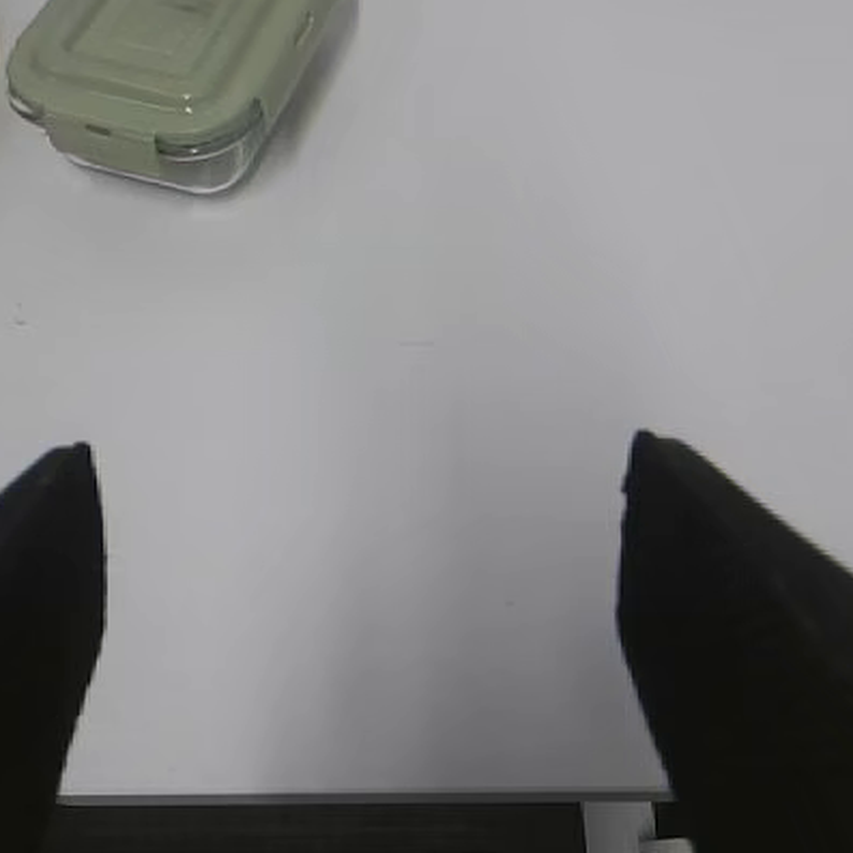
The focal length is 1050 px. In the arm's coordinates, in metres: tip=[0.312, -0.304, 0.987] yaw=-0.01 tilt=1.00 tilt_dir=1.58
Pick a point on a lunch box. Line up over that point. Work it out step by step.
Lunch box: at (177, 33)
Going straight down, the gripper lands at: (369, 802)
Error right in the picture ≈ -0.069 m
Error up in the picture ≈ 0.260 m
Picture right, in the arm's axes = (cos(yaw), sin(yaw)) = (cos(-0.01), sin(-0.01)) = (1.000, -0.010)
Picture up, in the arm's axes = (-sin(yaw), cos(yaw)) = (0.010, 1.000)
Move = error right * picture right + error up * picture up = -0.069 * (1.000, -0.010) + 0.260 * (0.010, 1.000) = (-0.066, 0.261) m
Target = tip + move = (0.312, -0.304) + (-0.066, 0.261) = (0.246, -0.043) m
Length of the move = sqrt((-0.066)^2 + 0.261^2) = 0.269 m
Lined up to begin with (within 0.02 m)? 0.269 >= 0.02, so no
